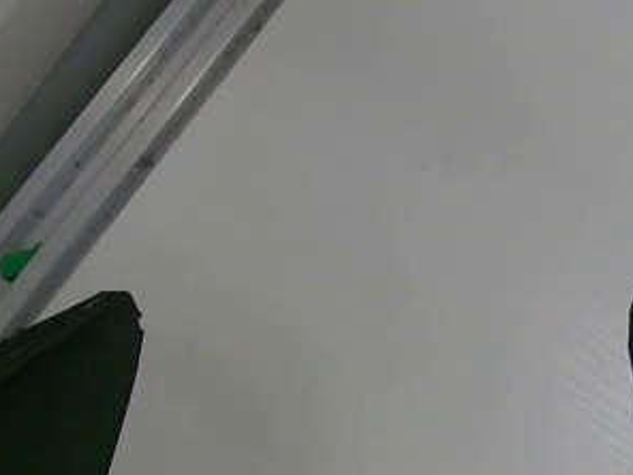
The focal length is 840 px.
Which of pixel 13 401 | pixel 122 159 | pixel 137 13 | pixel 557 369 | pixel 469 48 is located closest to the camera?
pixel 13 401

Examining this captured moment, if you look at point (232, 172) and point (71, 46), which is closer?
point (232, 172)

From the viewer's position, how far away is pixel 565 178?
0.357 metres

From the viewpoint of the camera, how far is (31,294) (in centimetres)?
39.0

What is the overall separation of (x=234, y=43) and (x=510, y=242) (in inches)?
6.17

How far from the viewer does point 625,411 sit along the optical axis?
337mm

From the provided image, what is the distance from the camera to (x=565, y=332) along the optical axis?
0.346 metres

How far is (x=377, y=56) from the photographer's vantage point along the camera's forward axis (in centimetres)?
37.5

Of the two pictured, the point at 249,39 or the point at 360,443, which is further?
the point at 249,39

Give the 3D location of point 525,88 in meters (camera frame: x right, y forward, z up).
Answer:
(0.093, 0.366, 0.067)

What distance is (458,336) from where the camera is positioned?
35.0 centimetres

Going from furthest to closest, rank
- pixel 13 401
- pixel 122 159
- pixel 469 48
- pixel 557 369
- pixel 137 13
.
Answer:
pixel 137 13 → pixel 122 159 → pixel 469 48 → pixel 557 369 → pixel 13 401

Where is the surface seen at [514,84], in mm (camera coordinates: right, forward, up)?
(89, 367, 69)

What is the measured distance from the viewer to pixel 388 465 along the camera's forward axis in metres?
0.343

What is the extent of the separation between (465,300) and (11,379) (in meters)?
0.262

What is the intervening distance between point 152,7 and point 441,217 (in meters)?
0.201

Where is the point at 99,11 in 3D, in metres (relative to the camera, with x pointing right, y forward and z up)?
(-0.114, 0.454, 0.119)

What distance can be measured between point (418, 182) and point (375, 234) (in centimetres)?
2.9

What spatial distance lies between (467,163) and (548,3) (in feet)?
0.281

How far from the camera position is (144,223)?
37.2 cm

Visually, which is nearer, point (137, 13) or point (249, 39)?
point (249, 39)

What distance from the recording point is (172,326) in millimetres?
362

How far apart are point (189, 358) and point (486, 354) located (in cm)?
12.4
